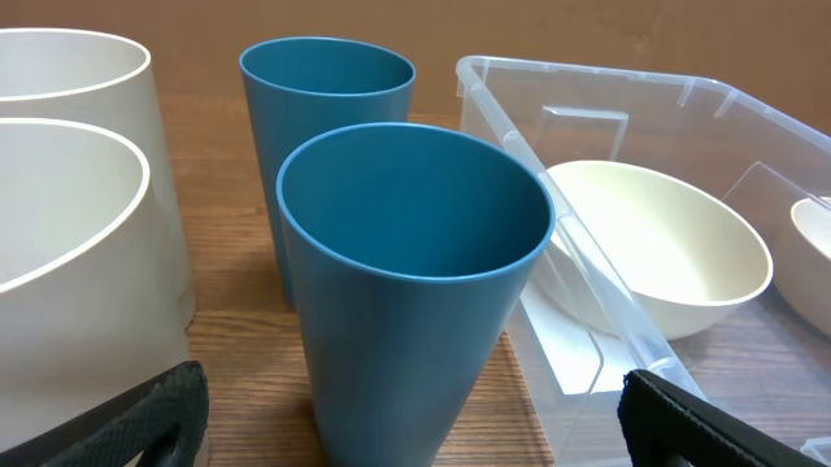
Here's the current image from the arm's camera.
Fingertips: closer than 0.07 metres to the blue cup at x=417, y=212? No
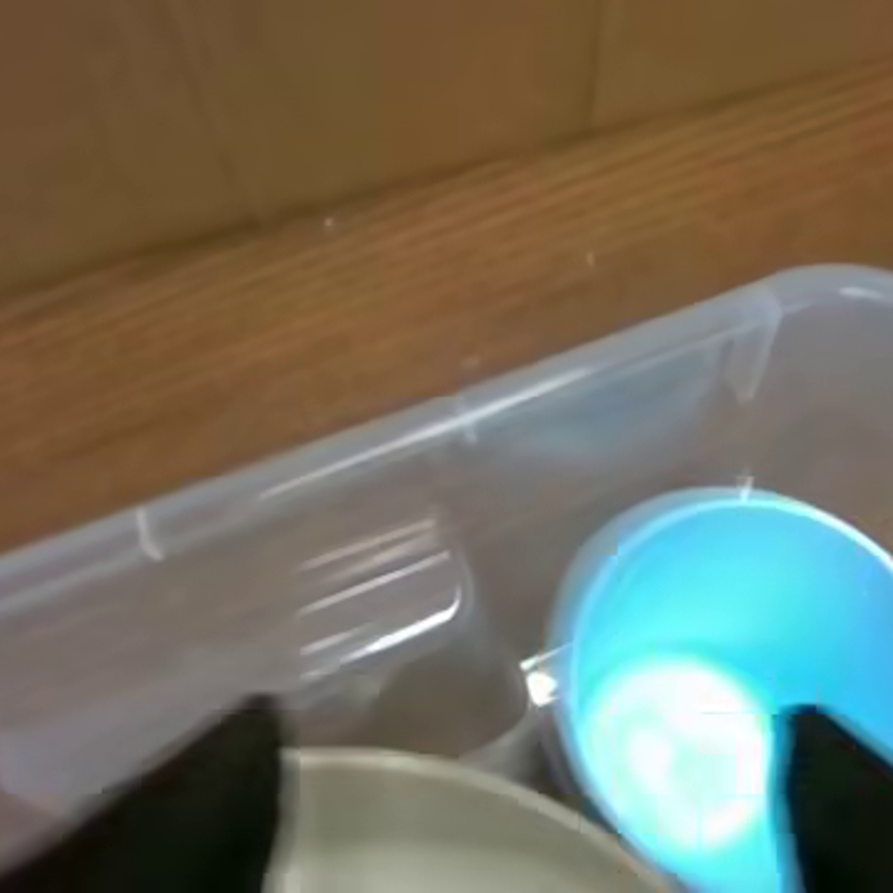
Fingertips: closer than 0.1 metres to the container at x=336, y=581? Yes
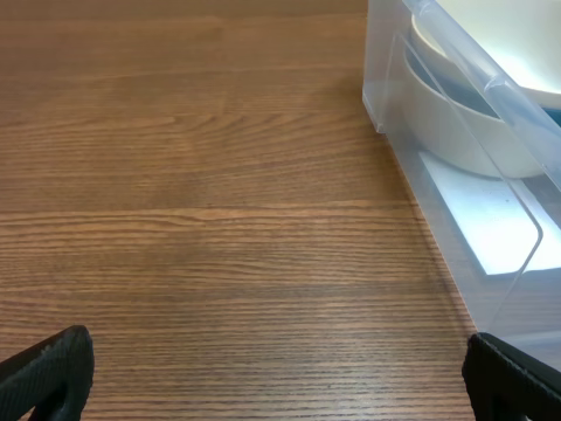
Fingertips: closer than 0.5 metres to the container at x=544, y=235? Yes
